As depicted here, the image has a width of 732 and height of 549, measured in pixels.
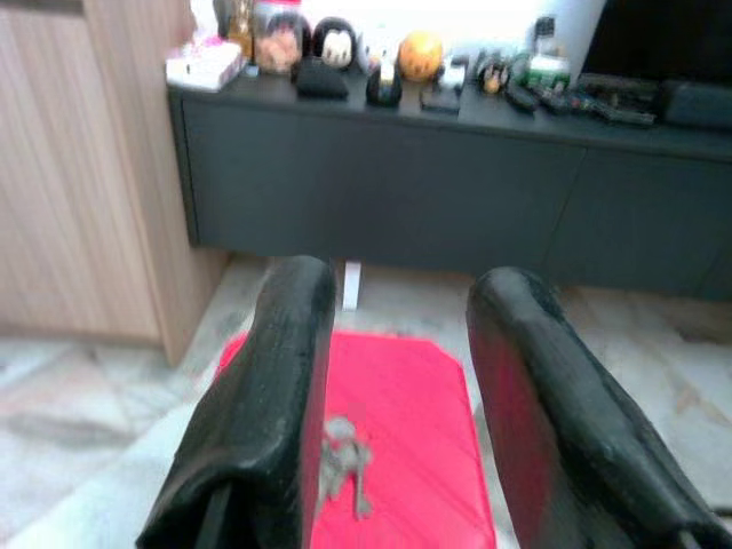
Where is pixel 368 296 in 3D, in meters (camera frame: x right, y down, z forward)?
(0.002, 0.064, 1.282)

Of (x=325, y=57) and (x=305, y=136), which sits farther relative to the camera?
(x=325, y=57)

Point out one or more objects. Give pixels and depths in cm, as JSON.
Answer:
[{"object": "keys", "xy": [343, 459], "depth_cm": 38.6}]

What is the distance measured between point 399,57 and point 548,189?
46.2cm

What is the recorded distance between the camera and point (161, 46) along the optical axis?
0.790m

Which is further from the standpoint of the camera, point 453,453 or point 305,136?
point 305,136

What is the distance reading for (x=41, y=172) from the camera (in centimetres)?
73.3

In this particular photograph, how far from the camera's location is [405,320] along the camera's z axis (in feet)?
4.003

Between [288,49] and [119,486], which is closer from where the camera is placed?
[119,486]

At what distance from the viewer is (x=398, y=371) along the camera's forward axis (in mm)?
491

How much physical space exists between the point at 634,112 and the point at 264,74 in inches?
30.00

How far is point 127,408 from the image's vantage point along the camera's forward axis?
90.9 cm

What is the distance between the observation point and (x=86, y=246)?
816mm

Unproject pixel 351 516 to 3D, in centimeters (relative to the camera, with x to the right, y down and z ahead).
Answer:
(-1.2, 18.8, 36.0)

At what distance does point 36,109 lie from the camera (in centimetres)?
67.4

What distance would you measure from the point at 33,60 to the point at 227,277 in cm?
71.2

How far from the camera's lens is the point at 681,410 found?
3.452 feet

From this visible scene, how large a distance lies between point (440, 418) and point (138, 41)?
2.324ft
